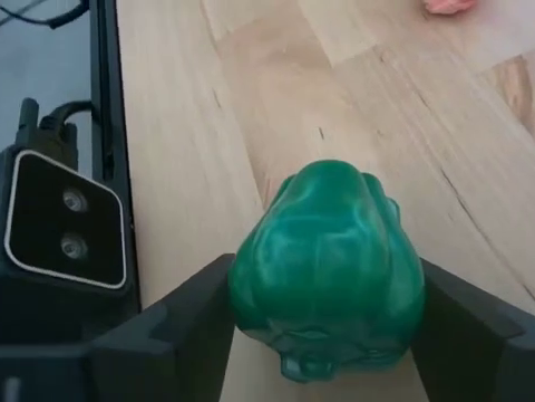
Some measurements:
the green pepper distance (gripper tips) (centimetres): 4
